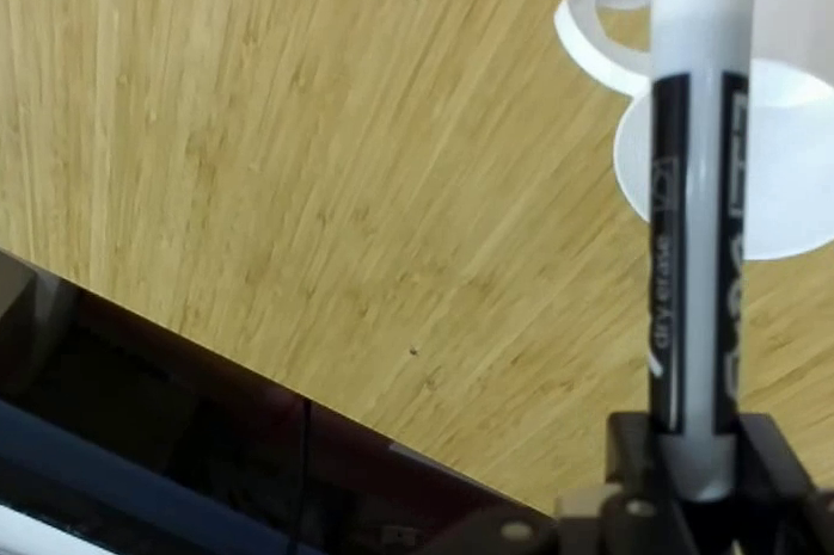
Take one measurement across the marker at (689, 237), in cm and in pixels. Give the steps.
True size: about 1.5 cm
Edge pixels: (652, 237), (742, 239)
Size in pixels = sqrt((742 - 652)^2 + (239 - 237)^2) = 90 px
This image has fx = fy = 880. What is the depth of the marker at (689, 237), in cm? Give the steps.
Distance from the camera = focal length * true size / size in pixels = 880 * 1.5 / 90 = 14.7 cm
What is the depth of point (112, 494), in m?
0.655
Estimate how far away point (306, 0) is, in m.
0.339
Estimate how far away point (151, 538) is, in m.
0.656
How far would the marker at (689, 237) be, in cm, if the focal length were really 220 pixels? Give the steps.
Distance from the camera = focal length * true size / size in pixels = 220 * 1.5 / 90 = 3.7 cm
